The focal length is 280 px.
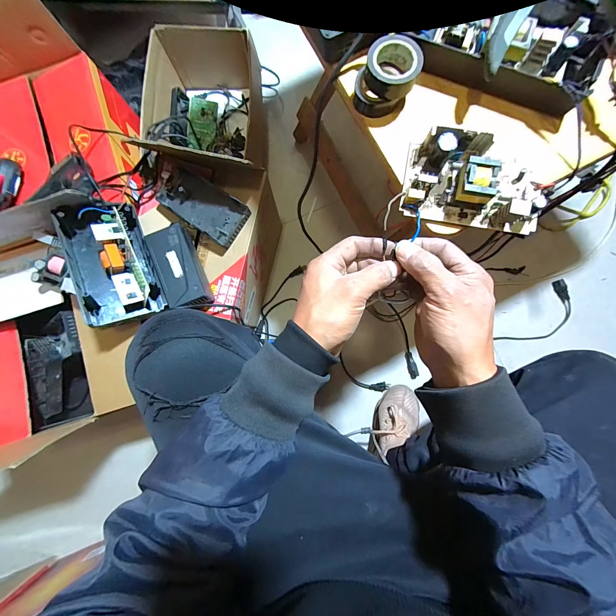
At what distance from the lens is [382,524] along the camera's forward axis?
31.7 cm

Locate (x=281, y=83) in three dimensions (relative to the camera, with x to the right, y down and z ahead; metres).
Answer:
(-0.082, -0.701, 0.887)

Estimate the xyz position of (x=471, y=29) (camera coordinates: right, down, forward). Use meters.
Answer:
(0.152, -0.259, 0.264)

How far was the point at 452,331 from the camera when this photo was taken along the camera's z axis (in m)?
0.232

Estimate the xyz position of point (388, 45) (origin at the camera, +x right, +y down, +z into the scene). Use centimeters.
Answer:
(7.3, -24.0, 26.0)

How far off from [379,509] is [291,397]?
0.196 m

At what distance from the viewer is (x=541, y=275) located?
0.786m

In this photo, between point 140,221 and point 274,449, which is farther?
point 140,221

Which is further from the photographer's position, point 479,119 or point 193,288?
point 193,288

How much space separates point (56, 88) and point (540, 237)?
122.7cm

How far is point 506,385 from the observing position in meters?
0.228

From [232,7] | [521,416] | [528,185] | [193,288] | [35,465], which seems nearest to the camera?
[521,416]

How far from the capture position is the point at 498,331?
79.2cm

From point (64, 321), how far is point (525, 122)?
772mm

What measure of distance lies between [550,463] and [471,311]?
4.93 inches

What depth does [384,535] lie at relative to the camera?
1.030ft

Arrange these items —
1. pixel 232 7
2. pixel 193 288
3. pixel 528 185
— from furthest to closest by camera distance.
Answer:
pixel 232 7, pixel 193 288, pixel 528 185

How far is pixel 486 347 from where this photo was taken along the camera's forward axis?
23.4 cm

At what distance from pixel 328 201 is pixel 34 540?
49.98 inches

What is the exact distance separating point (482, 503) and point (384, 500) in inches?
5.10

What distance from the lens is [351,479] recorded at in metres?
0.330

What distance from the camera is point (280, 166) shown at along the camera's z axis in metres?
0.877

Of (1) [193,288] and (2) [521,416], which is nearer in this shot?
(2) [521,416]
